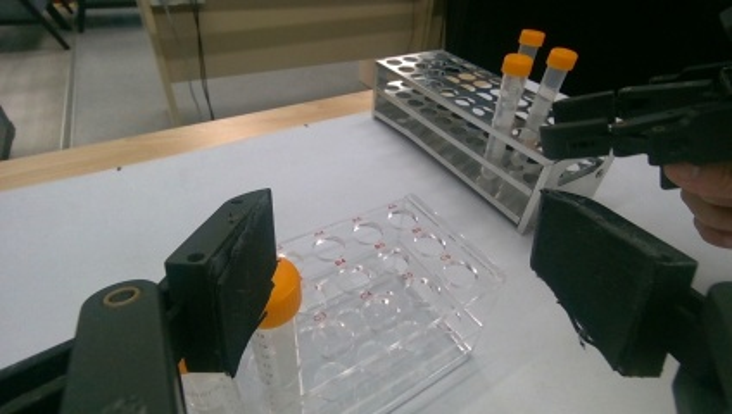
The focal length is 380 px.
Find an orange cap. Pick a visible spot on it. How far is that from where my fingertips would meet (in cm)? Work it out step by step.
Where the fingertips would meet: at (400, 228), depth ≈ 11.2 cm
Orange cap: at (285, 297), depth ≈ 10.4 cm
Ahead = object depth - fingertip depth = 10.4 - 11.2 = -0.8 cm
Right of the fingertips ≈ -3.3 cm
Down from the fingertips ≈ 1.9 cm
Total distance = √(ahead² + right² + down²) = √((-0.8)² + (-3.3)² + 1.9²) = 3.9 cm
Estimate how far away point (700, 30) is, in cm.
82.9
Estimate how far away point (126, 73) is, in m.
2.383
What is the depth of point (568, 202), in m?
0.092
